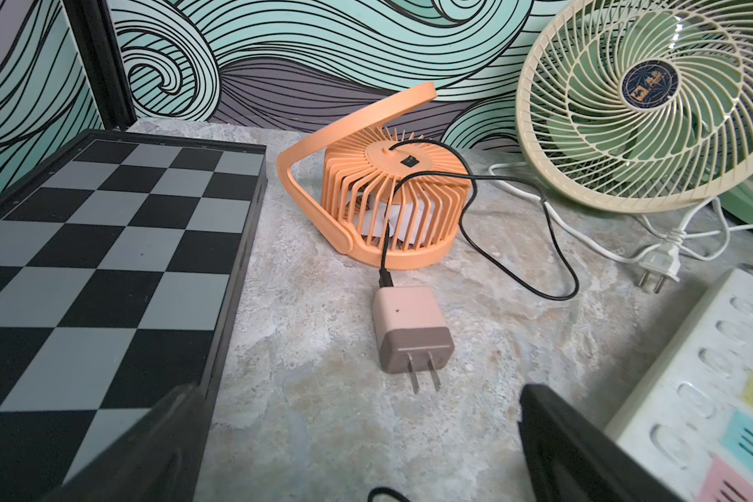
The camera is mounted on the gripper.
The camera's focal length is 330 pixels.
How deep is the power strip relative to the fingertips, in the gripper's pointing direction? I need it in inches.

2.1 in

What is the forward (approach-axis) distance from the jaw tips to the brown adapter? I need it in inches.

3.0 in

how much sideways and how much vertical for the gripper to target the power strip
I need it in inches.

right 8.1 in; down 3.1 in

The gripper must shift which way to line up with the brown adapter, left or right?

right

